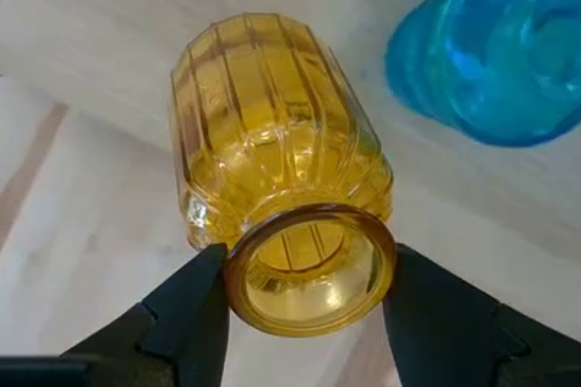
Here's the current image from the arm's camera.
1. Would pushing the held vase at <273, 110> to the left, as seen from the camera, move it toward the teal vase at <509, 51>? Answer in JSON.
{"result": "no"}
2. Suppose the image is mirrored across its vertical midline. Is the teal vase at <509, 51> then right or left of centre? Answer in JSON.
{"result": "left"}
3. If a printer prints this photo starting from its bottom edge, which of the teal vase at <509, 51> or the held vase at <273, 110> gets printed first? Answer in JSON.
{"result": "the held vase"}
